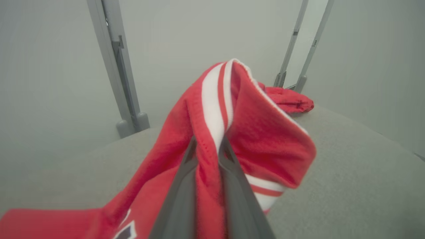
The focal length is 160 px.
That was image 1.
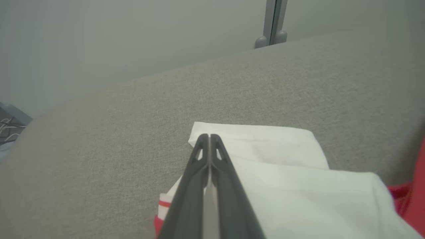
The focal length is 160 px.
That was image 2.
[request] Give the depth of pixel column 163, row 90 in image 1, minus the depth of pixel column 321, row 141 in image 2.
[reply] 18.5 inches
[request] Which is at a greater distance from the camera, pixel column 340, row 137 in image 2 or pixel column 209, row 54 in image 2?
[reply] pixel column 209, row 54 in image 2
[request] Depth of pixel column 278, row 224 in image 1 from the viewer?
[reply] about 7.8 inches
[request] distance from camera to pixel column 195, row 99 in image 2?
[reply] about 8.7 inches
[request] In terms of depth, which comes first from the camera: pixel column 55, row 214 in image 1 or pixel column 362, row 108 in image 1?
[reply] pixel column 55, row 214 in image 1
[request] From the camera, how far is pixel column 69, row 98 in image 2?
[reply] about 23.3 inches
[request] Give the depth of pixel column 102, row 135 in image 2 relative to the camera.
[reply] about 8.3 inches
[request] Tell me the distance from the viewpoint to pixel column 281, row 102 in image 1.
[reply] about 15.0 inches
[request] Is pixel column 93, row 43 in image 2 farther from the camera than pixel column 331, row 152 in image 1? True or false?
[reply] true
